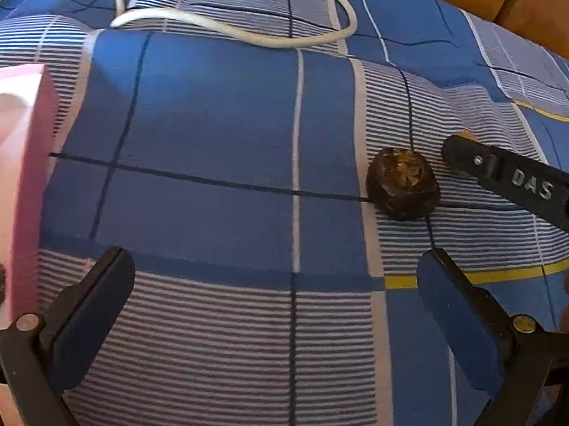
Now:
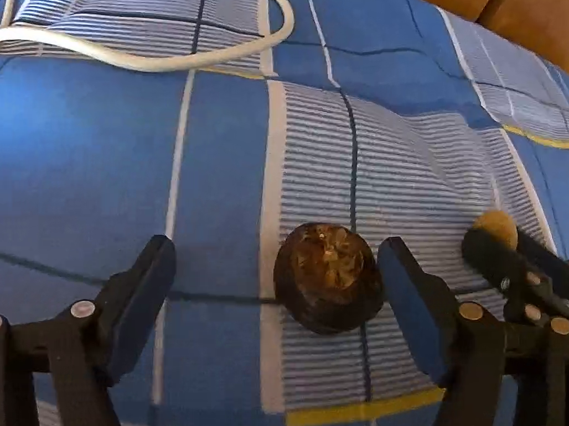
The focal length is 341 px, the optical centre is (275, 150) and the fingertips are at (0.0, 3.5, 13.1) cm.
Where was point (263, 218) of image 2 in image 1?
[356, 146]
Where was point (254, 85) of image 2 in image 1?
[341, 61]
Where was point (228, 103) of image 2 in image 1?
[326, 71]
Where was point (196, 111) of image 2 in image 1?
[307, 75]
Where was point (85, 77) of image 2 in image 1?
[221, 50]
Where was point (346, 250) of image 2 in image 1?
[412, 162]
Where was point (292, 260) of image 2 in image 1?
[377, 170]
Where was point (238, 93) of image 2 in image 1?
[331, 65]
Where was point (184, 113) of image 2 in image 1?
[301, 76]
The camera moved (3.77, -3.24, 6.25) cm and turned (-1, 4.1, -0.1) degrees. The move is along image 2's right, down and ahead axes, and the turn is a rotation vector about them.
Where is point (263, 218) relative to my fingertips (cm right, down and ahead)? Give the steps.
In image 1: (356, 146)
Lens distortion: small
Corrected for the turn = (356, 146) rotated by (1, -4.1, 0.1) degrees = (331, 140)
Shift in y = 140 - 218 = -78 px
Pixels from centre = 140 - 150 = -10 px
Depth = (focal length * move down - pixels from centre * move ahead) / shift = (341 * (-3.24) - (-10) * 6.25) / (-78) = (-1104.84 - (-62.5)) / (-78) = -1042.34 / (-78) = 13.4 cm
Right of the camera = (x - centre x) * depth / focal length = (263 - 275) * 13.4 / 341 = -0.5 cm
Down from the camera = (y - centre y) * depth / focal length = (218 - 150) * 13.4 / 341 = 2.7 cm
Offset = (right, down, depth) - fingertips = (-0.5, 2.7, 13.4) - (0.0, 3.5, 13.1) = (-0.5, -0.8, 0.3) cm
If I closed now, would that point be between the fingertips? yes
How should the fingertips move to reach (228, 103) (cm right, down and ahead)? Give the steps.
In image 1: (326, 71)
Lens distortion: small
Corrected for the turn = (326, 71) rotated by (1, -4.1, 0.1) degrees = (302, 65)
Shift in x = 302 - 228 = 74 px
Pixels from centre = 302 - 275 = 27 px
Depth = (focal length * move right - pixels from centre * move ahead) / shift = (341 * 3.77 - 27 * 6.25) / 74 = (1285.57 - 168.75) / 74 = 1116.82 / 74 = 15.1 cm
Right of the camera = (x - centre x) * depth / focal length = (228 - 275) * 15.1 / 341 = -2.1 cm
Down from the camera = (y - centre y) * depth / focal length = (103 - 150) * 15.1 / 341 = -2.1 cm
Offset = (right, down, depth) - fingertips = (-2.1, -2.1, 15.1) - (0.0, 3.5, 13.1) = (-2.1, -5.6, 2.0) cm
If I closed now, would that point be between the fingertips? no
